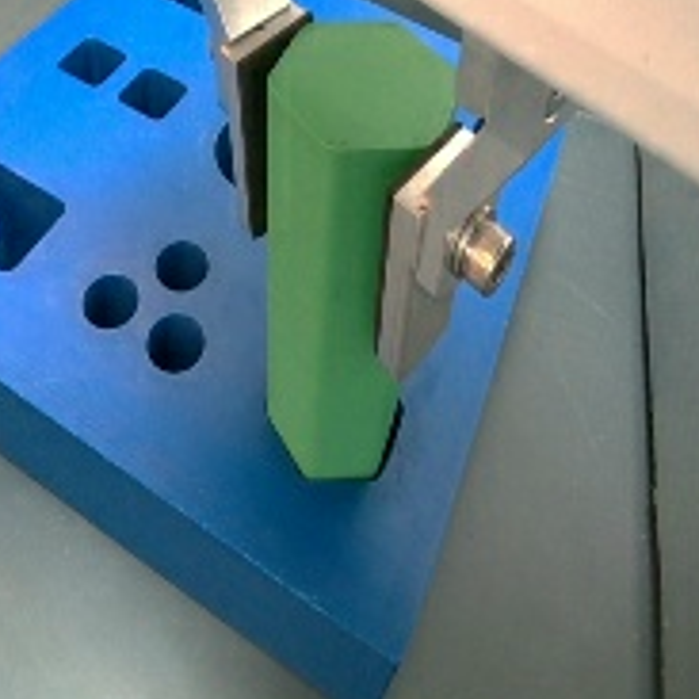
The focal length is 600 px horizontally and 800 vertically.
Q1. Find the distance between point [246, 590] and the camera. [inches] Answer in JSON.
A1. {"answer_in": 6.7}

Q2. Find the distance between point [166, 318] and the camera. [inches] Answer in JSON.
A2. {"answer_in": 7.5}

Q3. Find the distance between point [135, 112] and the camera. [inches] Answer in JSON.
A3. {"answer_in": 9.5}

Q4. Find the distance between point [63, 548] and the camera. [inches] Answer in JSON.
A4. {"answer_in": 7.9}

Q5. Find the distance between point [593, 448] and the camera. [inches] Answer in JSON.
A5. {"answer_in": 10.1}

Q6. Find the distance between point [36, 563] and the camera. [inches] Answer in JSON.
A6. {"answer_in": 7.7}

